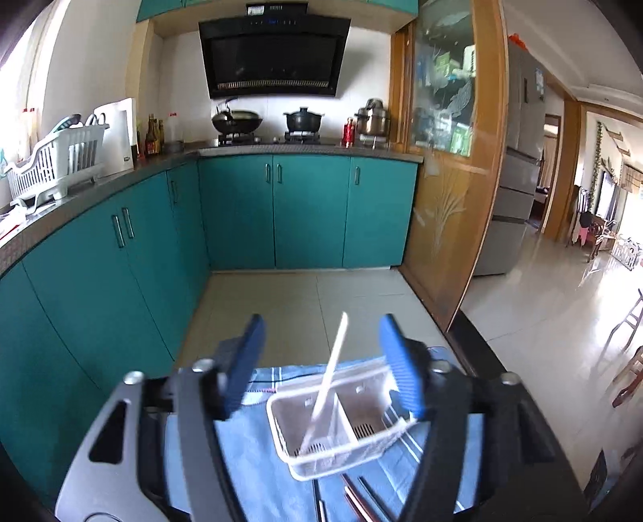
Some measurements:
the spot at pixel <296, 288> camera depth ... 1443 mm
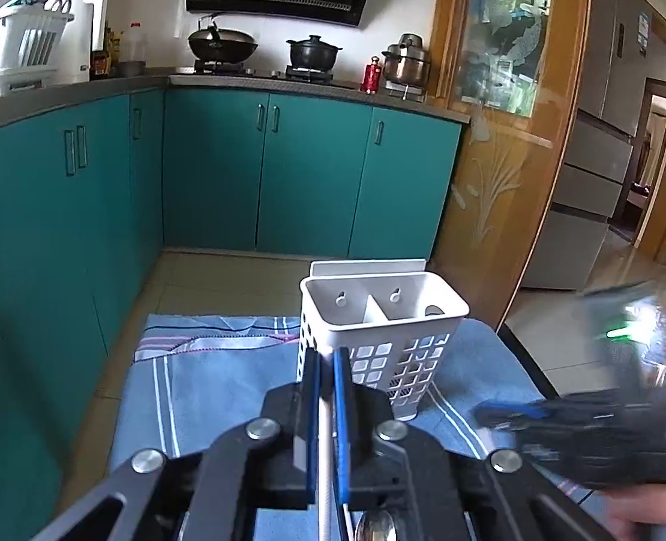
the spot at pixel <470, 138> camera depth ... 1502 mm
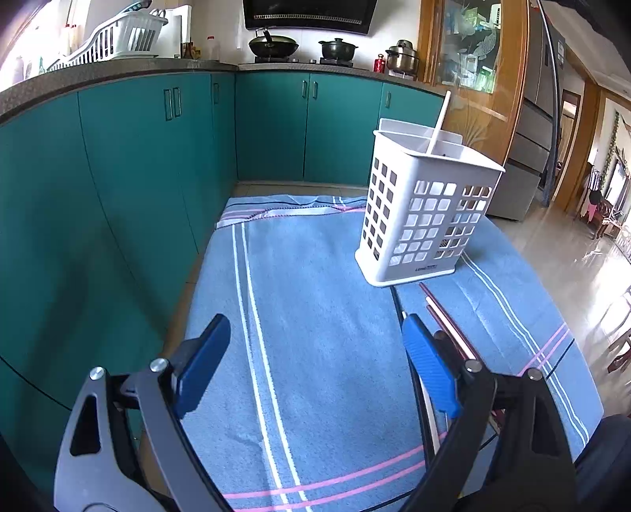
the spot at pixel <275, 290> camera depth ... 255 mm
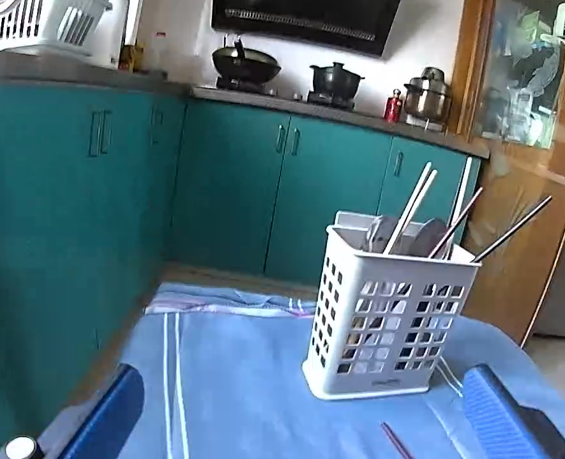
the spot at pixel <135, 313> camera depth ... 1282 mm
